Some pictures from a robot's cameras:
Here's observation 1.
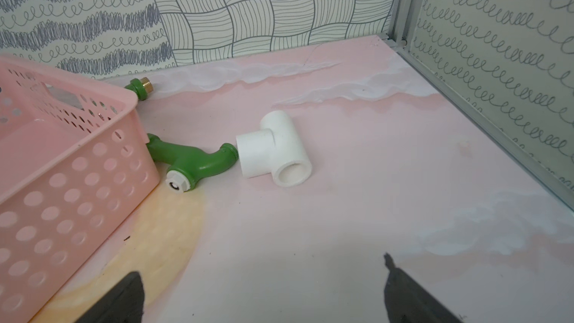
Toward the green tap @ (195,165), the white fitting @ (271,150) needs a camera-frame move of 6.9 cm to the left, 1.3 cm down and 1.5 cm forward.
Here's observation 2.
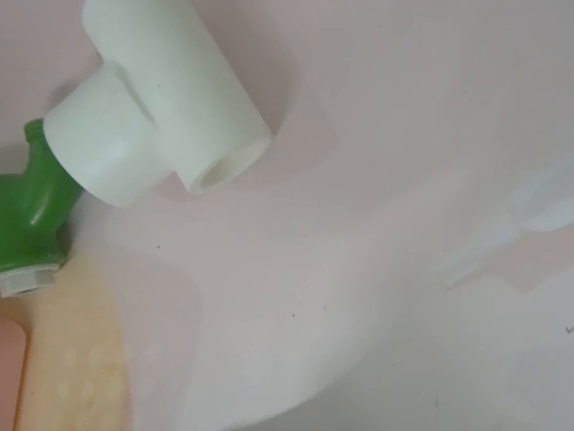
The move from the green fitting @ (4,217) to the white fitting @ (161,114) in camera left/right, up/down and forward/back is 7.1 cm to the right, 2.7 cm up and 2.8 cm back.
